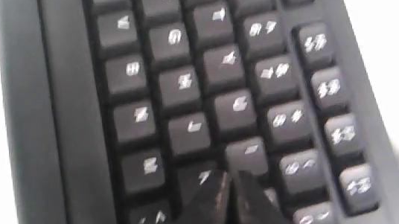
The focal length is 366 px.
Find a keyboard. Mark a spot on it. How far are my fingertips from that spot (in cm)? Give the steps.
Where the fingertips would meet: at (231, 216), depth ≈ 12.0 cm
Keyboard: at (176, 84), depth ≈ 14.4 cm
Forward = object depth - fingertip depth = 14.4 - 12.0 = 2.4 cm
Right of the fingertips ≈ -2.1 cm
Down from the fingertips ≈ -4.5 cm
Distance = √(forward² + right² + down²) = √(2.4² + (-2.1)² + (-4.5)²) = 5.5 cm
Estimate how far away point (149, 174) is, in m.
0.135
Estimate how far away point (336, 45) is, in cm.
15.2
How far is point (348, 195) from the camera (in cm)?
13.6
